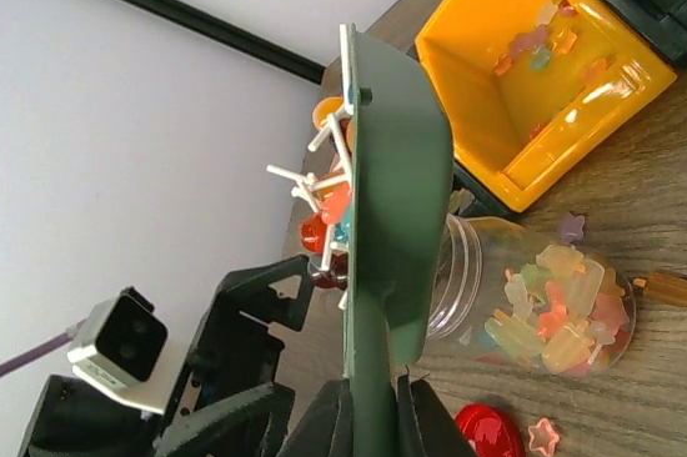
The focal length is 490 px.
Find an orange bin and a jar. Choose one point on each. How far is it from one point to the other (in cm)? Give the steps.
Orange bin: at (526, 122), depth ≈ 37.8 cm
Jar: at (532, 301), depth ≈ 24.1 cm
Gap in the image plane ≈ 12.6 cm
Depth gap = 37.8 - 24.1 = 13.7 cm
Straight-line distance = sqrt(gap in the image plane^2 + depth gap^2) = sqrt(12.6^2 + 13.7^2) = 18.6 cm
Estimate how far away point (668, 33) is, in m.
0.242
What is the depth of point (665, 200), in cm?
26.8
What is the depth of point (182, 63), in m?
0.847
